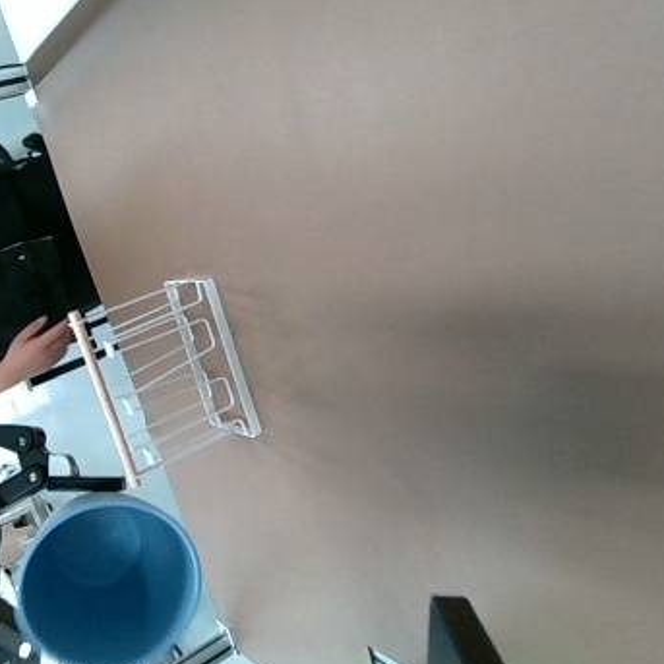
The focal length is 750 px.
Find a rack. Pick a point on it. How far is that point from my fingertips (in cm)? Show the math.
Where the fingertips would meet: at (215, 610), depth: about 16.4 cm
Rack: at (186, 364), depth: about 114.0 cm
Ahead = object depth - fingertip depth = 114.0 - 16.4 = 97.6 cm
Right of the fingertips: about -10.7 cm
Down from the fingertips: about -1.9 cm
Distance = sqrt(ahead^2 + right^2 + down^2) = sqrt(97.6^2 + (-10.7)^2 + (-1.9)^2) = 98.2 cm
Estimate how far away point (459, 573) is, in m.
0.76
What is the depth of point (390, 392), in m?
0.75
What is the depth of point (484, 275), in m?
0.58
